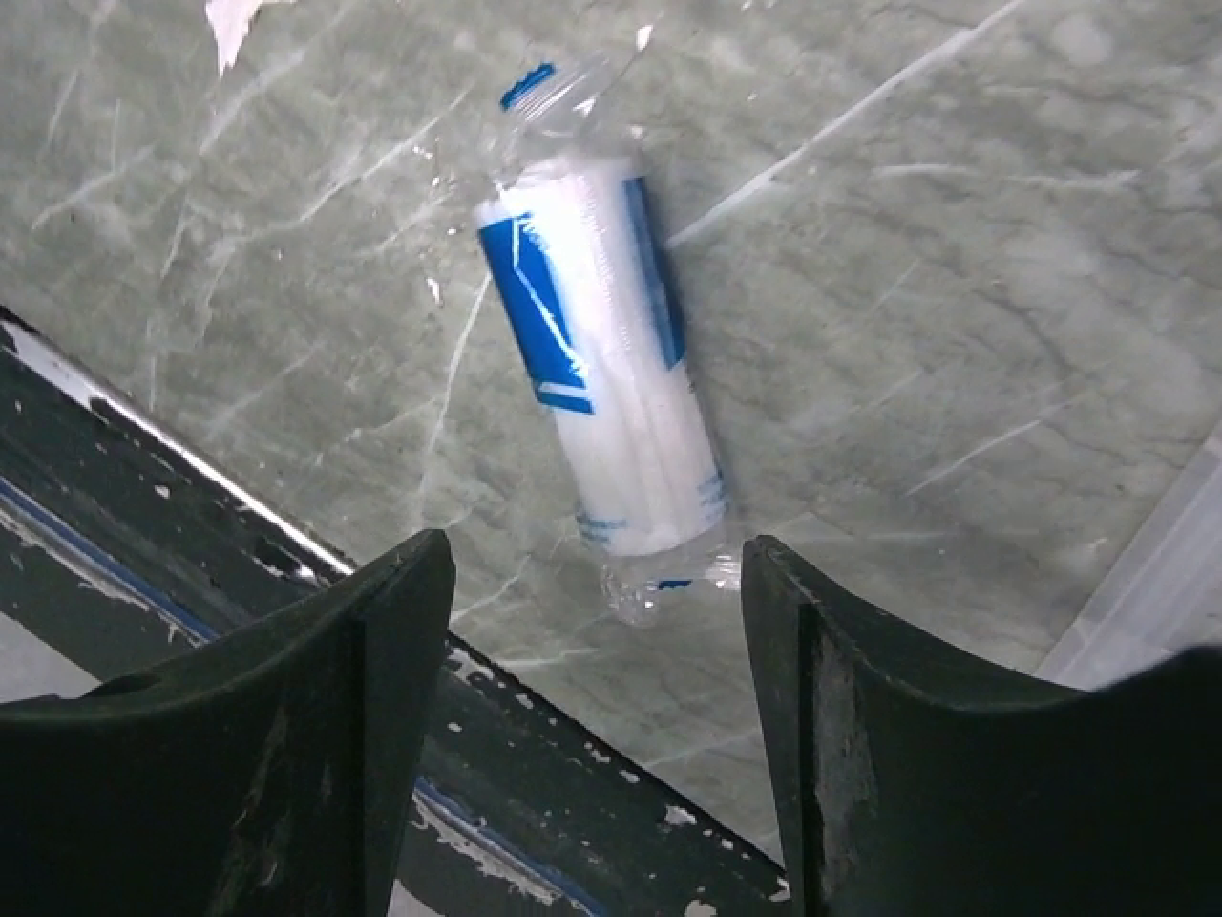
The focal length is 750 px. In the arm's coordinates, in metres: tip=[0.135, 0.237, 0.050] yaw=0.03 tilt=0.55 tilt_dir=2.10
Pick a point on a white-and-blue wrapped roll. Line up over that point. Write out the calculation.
White-and-blue wrapped roll: at (602, 402)
Going straight down, the gripper lands at: (626, 510)
Offset right in the image ≈ -0.004 m
Offset up in the image ≈ 0.024 m
Image right, in the arm's axes = (cos(yaw), sin(yaw)) = (cos(0.03), sin(0.03)) = (1.000, 0.030)
Image up, in the arm's axes = (-sin(yaw), cos(yaw)) = (-0.030, 1.000)
Move = offset right × image right + offset up × image up = -0.004 × (1.000, 0.030) + 0.024 × (-0.030, 1.000) = (-0.005, 0.024) m
Target = tip + move = (0.135, 0.237) + (-0.005, 0.024) = (0.130, 0.261) m
Distance to move = √((-0.005)² + 0.024²) = 0.025 m
Lined up before the move (within 0.02 m)? 0.025 ≥ 0.02, so no
